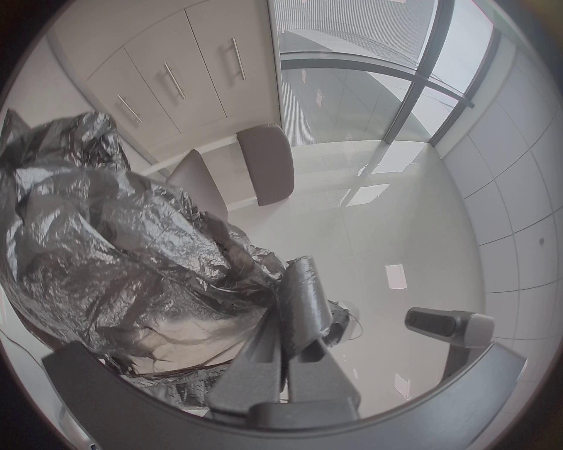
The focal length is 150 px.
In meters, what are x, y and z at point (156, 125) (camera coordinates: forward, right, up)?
(0.453, -0.529, 0.425)

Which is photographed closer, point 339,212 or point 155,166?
point 155,166

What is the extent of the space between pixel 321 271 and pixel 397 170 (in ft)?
4.244

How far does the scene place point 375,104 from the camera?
3.195 feet

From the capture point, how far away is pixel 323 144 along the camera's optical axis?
56.11 inches

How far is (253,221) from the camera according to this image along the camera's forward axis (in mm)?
1238

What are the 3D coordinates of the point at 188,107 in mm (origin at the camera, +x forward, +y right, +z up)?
(435, -360, 457)

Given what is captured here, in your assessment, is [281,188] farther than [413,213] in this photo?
No

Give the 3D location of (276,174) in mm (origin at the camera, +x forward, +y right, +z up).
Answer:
(670, -22, 231)

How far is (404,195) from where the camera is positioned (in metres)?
1.188

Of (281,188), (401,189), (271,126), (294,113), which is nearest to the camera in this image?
(271,126)

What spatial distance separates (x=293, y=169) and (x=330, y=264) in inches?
29.20

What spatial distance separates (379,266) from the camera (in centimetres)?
102.9

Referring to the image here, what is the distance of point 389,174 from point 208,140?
1.562 m

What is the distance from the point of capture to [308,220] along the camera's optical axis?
119.3 centimetres

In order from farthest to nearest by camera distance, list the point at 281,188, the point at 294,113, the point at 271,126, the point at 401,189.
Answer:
the point at 401,189 > the point at 294,113 > the point at 281,188 > the point at 271,126

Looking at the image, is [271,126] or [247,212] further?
[247,212]

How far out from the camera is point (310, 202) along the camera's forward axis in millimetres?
1243

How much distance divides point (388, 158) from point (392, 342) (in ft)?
5.647

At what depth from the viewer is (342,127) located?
48.96 inches

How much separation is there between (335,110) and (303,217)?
96.2 cm

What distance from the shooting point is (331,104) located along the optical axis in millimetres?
987

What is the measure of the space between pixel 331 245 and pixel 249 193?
743 mm
